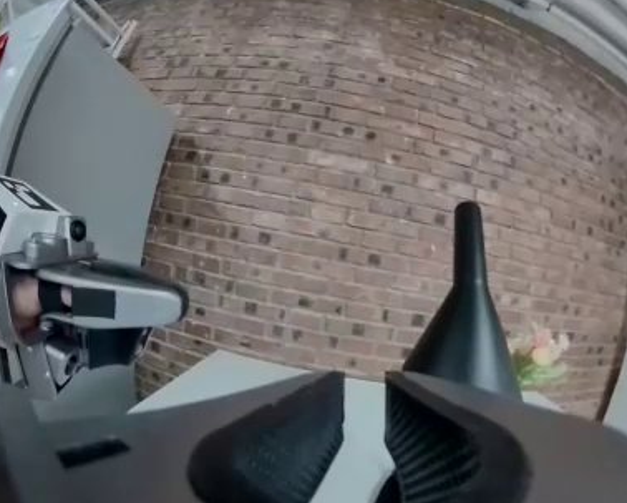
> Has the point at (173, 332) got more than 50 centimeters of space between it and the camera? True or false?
True
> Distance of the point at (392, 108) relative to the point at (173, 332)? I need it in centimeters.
Roughly 112.2 centimeters.
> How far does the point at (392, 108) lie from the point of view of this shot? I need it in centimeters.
I'd estimate 78.3 centimeters.
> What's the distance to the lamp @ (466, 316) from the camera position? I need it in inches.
The depth is 9.4 inches.
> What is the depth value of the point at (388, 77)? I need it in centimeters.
I'd estimate 78.6 centimeters.
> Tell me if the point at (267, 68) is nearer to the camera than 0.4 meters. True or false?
False
